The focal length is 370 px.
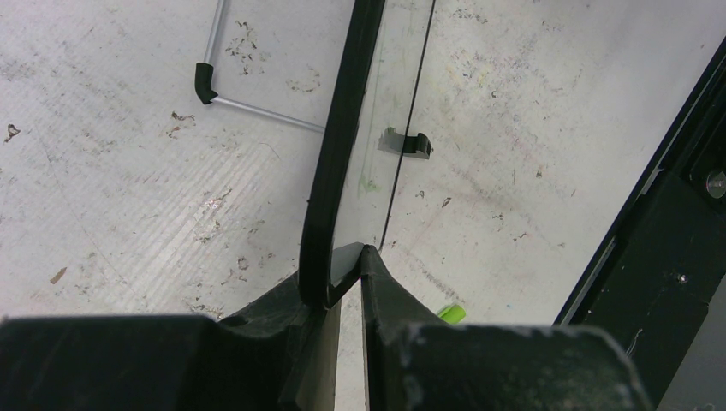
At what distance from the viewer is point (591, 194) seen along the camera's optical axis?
0.344 meters

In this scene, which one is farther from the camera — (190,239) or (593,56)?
(593,56)

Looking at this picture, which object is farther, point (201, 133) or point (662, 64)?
point (662, 64)

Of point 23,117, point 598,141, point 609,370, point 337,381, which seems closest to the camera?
point 609,370

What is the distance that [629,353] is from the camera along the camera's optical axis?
0.360 m

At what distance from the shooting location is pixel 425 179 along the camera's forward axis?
0.975 feet

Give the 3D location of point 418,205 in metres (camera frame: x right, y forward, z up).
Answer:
(0.046, 0.296, 0.003)

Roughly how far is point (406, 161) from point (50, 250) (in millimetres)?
247

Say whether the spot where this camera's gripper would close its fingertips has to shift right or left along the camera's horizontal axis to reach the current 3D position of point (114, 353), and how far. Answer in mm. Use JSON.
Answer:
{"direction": "left", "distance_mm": 16}

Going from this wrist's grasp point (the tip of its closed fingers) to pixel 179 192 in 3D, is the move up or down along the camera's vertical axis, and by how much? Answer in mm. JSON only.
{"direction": "up", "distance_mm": 29}

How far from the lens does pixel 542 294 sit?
0.332m

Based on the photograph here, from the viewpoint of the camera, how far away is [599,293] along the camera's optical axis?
0.348 meters

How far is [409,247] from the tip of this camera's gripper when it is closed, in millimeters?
153

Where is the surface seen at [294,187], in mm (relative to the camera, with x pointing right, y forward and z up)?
(-48, 269, 17)

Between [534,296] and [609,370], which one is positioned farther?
[534,296]

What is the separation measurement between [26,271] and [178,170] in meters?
0.108

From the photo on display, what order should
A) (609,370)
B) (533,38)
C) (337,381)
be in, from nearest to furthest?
1. (609,370)
2. (337,381)
3. (533,38)

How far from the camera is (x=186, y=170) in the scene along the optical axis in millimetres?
249

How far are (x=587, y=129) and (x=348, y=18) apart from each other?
23.9 cm

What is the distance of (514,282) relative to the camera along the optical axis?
12.74 inches

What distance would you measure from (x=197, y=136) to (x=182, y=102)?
0.95 inches

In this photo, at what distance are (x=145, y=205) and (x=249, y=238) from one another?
0.070m

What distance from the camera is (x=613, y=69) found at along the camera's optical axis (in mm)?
348

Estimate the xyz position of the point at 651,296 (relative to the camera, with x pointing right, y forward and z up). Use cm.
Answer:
(29.0, 36.5, -8.6)

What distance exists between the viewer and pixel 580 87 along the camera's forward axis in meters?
0.337

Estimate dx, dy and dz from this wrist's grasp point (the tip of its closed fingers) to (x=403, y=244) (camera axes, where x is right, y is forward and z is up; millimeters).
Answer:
(39, 144, -10)

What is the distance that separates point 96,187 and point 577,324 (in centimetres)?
40.4
